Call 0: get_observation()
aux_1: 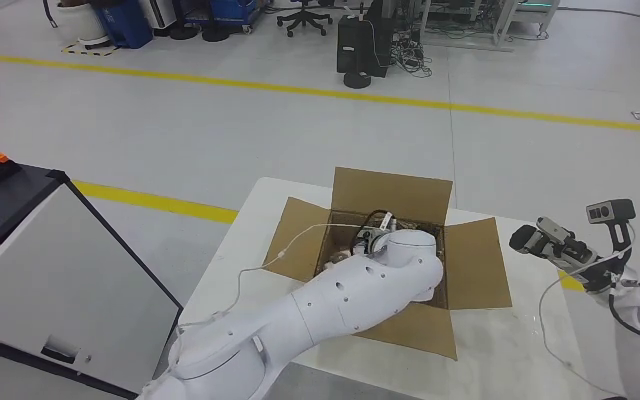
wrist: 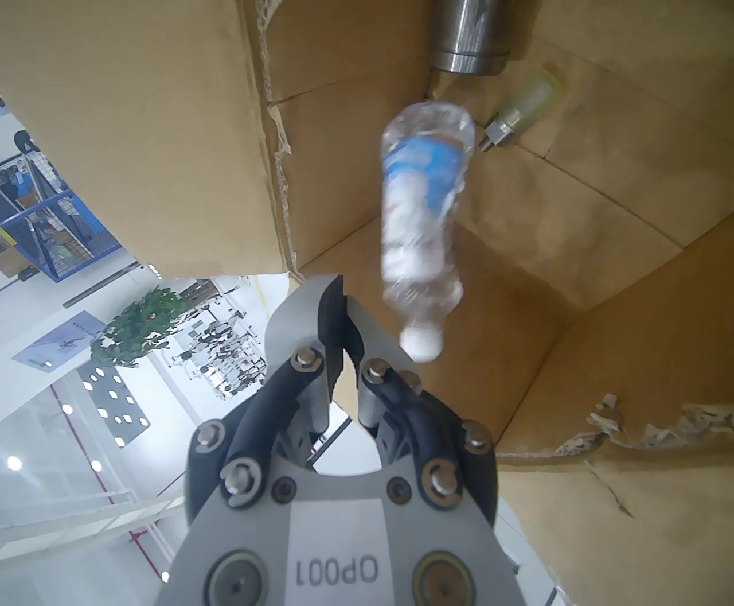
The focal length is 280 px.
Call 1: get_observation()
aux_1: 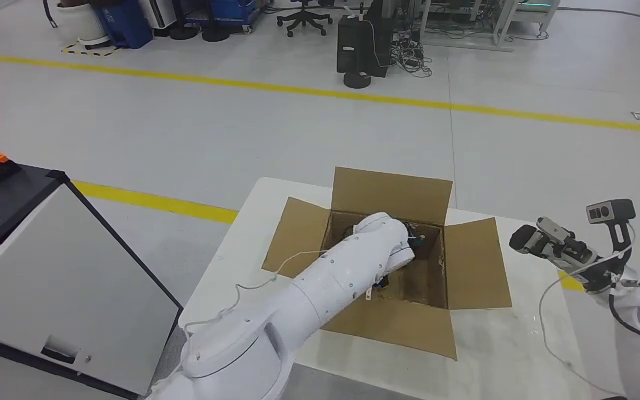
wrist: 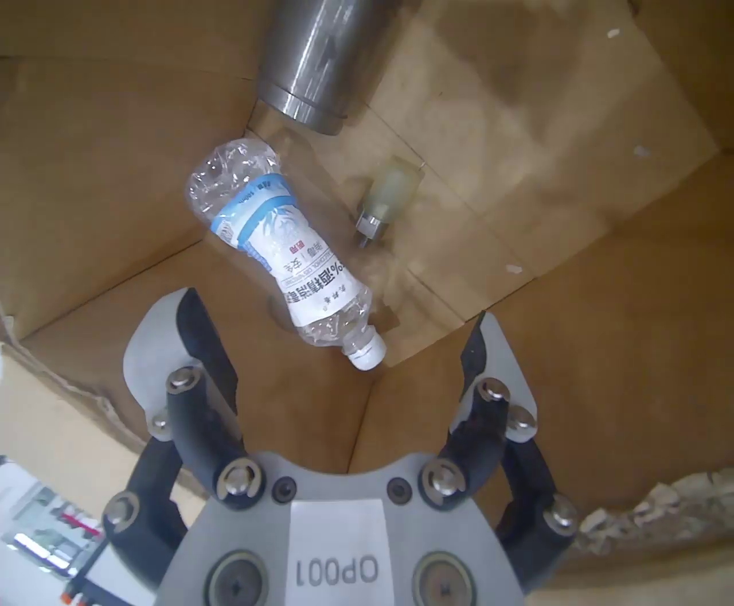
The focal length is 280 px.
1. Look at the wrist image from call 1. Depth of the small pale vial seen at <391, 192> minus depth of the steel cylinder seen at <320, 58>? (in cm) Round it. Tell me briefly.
Around 6 centimetres deeper.
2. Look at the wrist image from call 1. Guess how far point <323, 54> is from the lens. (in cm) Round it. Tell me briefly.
Looks like 12 centimetres.
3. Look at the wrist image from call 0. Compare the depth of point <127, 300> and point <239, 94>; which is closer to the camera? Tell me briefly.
point <239, 94>
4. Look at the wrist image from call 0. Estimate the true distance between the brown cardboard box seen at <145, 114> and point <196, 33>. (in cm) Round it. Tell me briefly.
My estimate is 5 centimetres.
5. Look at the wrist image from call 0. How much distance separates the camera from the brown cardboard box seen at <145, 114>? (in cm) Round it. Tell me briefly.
Somewhere near 12 centimetres.
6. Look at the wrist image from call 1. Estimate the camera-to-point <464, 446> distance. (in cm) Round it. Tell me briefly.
About 7 centimetres from the camera.
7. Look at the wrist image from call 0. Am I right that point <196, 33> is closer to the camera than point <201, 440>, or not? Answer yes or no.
no
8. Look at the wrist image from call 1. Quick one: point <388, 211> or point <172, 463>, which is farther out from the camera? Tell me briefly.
Point <388, 211>, it's more distant.
